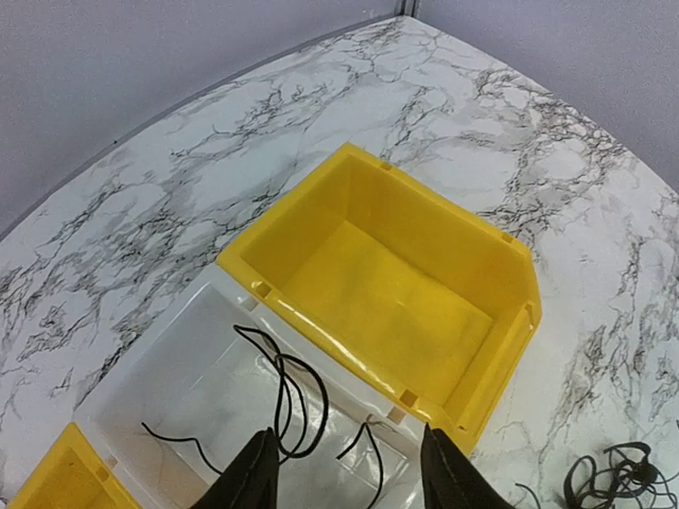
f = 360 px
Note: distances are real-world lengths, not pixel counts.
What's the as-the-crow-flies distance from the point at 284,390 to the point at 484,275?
Roughly 6 inches.
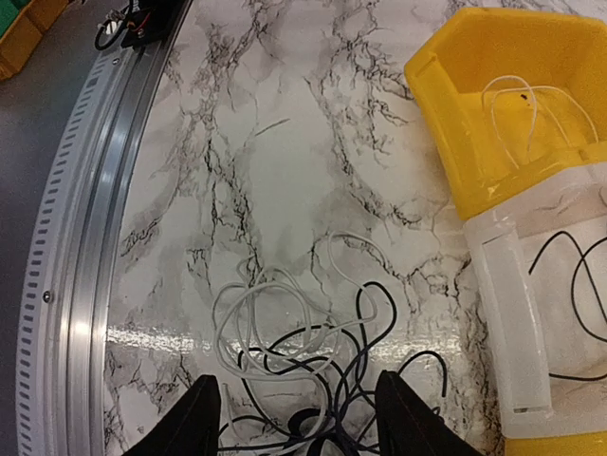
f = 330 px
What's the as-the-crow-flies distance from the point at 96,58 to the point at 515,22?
Roughly 18 inches.
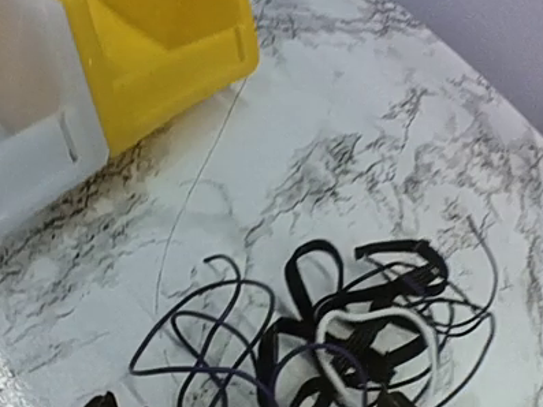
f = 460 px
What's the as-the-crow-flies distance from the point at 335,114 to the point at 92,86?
Roughly 8 inches.
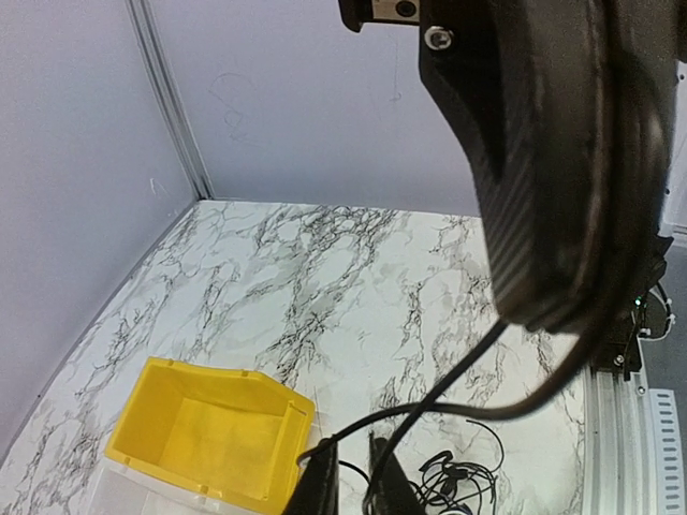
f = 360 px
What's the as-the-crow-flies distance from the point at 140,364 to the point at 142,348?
Roughly 1 inch.
